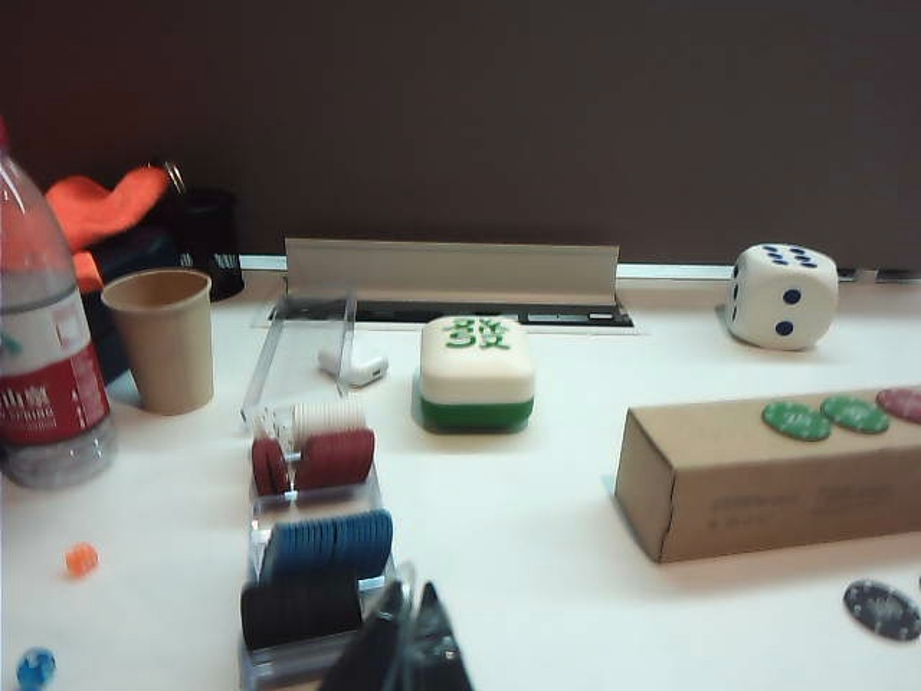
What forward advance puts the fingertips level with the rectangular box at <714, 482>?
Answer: 21.9 centimetres.
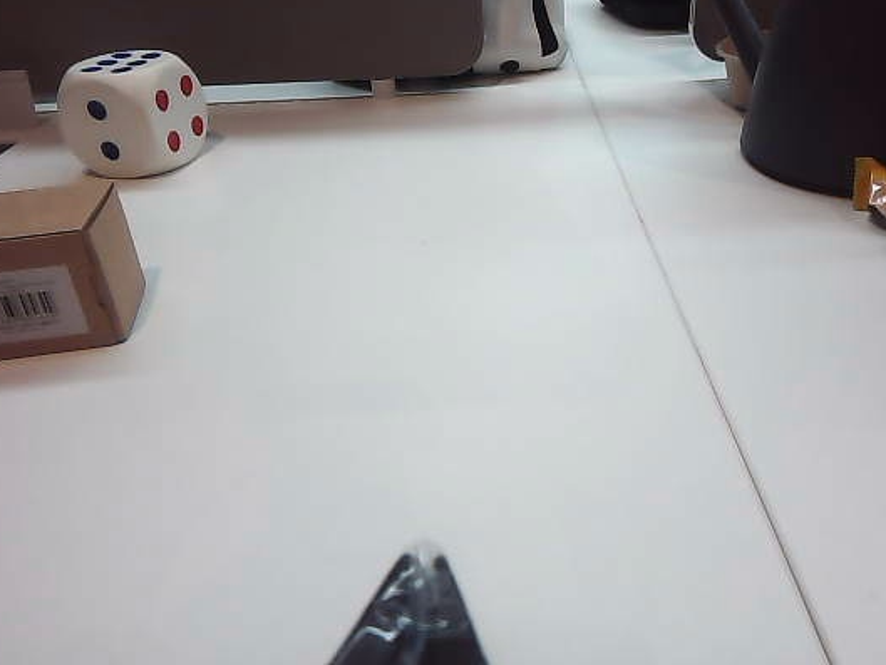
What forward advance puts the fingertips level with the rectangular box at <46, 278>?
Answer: 25.0 centimetres.
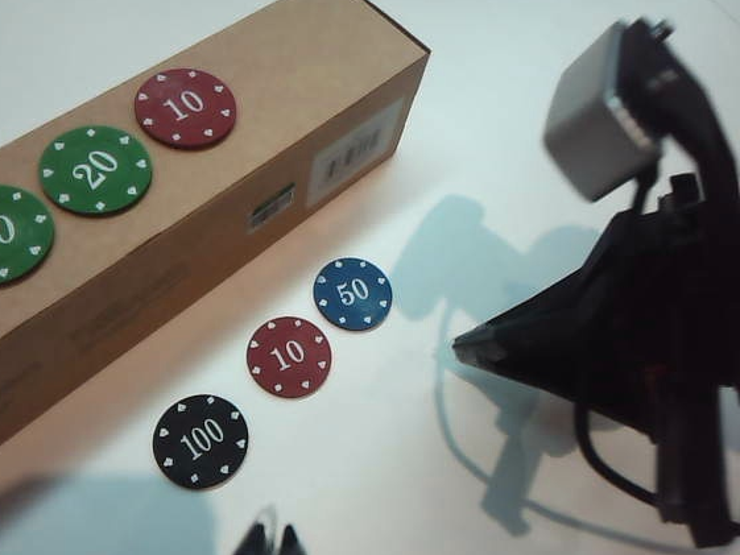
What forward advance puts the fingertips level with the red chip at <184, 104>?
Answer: 17.7 centimetres.
